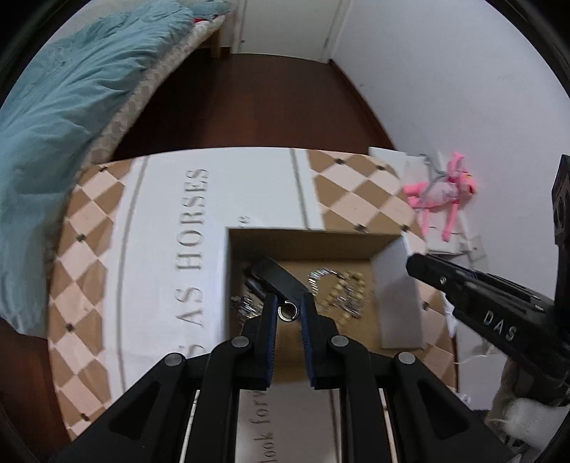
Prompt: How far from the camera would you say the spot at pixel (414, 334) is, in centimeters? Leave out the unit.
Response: 17.1

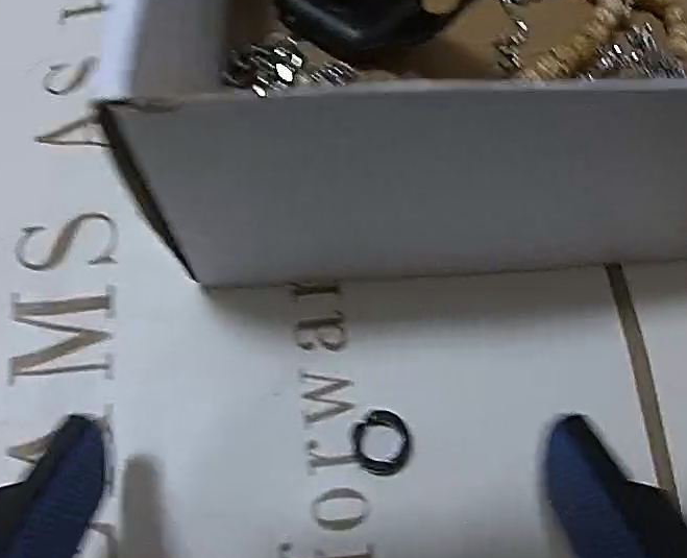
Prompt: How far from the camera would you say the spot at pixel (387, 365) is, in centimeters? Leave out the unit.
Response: 14.2

